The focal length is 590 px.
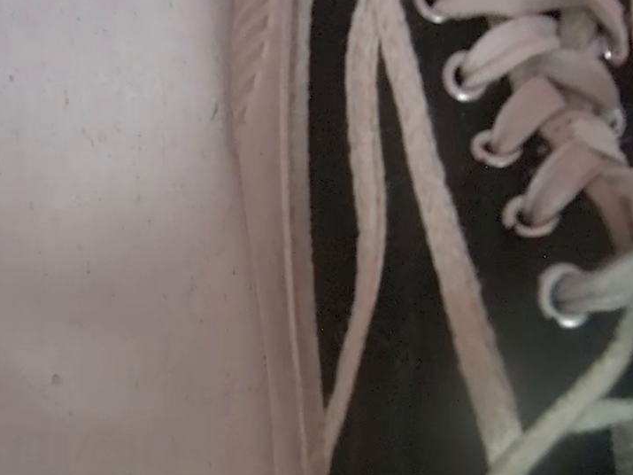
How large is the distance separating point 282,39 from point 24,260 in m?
0.069

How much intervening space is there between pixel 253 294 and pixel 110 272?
0.033m

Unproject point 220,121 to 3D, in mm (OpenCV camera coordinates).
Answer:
(-23, -24, 142)

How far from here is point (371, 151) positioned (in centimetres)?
10.8

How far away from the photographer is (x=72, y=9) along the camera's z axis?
0.434 feet

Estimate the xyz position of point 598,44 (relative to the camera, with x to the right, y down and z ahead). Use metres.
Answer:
(0.053, -0.034, 0.120)

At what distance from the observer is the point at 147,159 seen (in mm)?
136

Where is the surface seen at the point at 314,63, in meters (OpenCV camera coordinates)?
(-0.001, -0.029, 0.114)

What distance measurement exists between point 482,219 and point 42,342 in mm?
94

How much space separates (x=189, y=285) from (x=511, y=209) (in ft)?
0.240

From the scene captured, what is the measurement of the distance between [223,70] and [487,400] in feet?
0.303

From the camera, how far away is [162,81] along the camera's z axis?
0.138m

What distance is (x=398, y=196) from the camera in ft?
0.345

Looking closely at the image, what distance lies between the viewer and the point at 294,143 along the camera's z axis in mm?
115

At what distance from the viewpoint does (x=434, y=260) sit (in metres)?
0.100

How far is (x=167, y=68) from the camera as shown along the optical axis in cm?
13.8

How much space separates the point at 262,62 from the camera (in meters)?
0.119
